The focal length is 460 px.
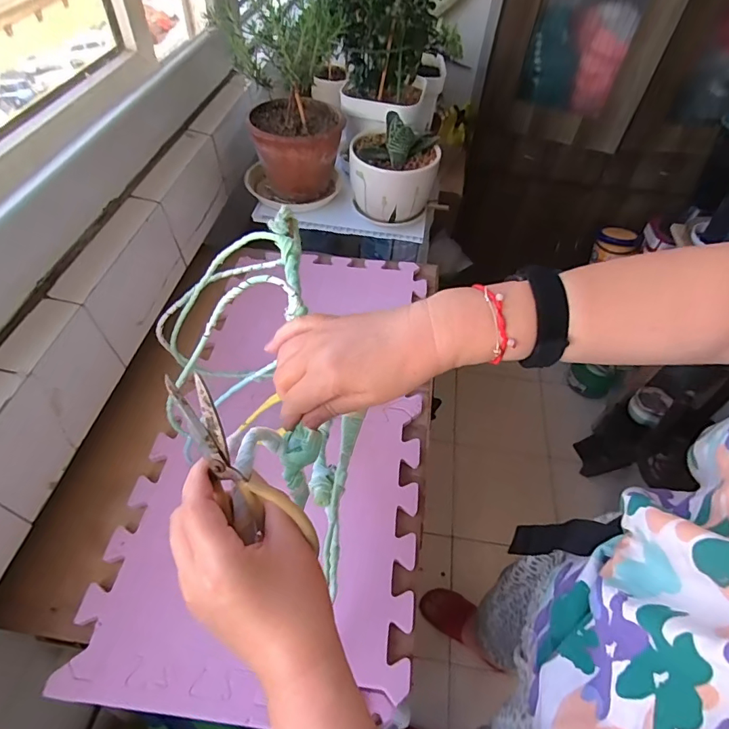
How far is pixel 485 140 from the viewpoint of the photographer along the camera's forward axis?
1366mm

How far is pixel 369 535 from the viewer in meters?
0.465

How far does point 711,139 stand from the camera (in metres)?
1.314

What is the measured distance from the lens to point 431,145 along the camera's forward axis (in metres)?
0.730

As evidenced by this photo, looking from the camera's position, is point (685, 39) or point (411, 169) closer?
point (411, 169)

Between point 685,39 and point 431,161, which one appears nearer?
point 431,161

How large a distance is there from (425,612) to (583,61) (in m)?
1.561

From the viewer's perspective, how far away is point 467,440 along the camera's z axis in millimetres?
1517

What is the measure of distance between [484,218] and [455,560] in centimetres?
111.4

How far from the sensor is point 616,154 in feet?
4.478

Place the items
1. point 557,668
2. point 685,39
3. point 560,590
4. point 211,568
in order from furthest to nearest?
1. point 685,39
2. point 560,590
3. point 557,668
4. point 211,568

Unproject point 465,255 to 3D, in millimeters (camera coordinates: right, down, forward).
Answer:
(370, -399, 1662)

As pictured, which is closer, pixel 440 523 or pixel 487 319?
pixel 487 319

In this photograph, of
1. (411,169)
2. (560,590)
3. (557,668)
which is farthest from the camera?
(411,169)

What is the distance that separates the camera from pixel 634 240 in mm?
1462

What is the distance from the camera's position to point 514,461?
4.951 ft

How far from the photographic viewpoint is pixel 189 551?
252mm

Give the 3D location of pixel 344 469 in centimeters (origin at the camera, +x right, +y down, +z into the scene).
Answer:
(-1.7, 9.1, 39.5)

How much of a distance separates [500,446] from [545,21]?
4.027 ft

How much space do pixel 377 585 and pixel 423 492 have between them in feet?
0.401

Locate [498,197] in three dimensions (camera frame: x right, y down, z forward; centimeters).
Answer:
(45.3, -56.3, 153.6)

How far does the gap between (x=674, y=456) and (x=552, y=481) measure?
0.389m

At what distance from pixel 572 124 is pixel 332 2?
960mm
